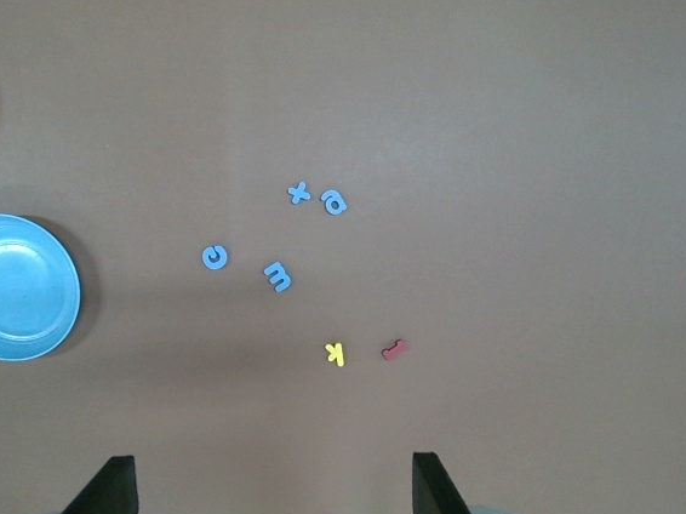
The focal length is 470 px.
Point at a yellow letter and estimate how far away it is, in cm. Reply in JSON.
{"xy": [333, 354], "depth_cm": 65.0}
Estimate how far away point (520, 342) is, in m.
0.65
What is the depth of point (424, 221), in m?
0.62
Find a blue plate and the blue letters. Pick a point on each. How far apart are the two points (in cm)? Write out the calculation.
Blue plate: at (6, 286), depth ≈ 63.5 cm
Blue letters: at (278, 277), depth ≈ 63.3 cm
Gap across the image ≈ 37.1 cm
Depth gap = 63.5 - 63.3 = 0.2 cm
Distance = √(gap across the image² + depth gap²) = √(37.1² + 0.2²) = 37.1 cm
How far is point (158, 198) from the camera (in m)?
0.62
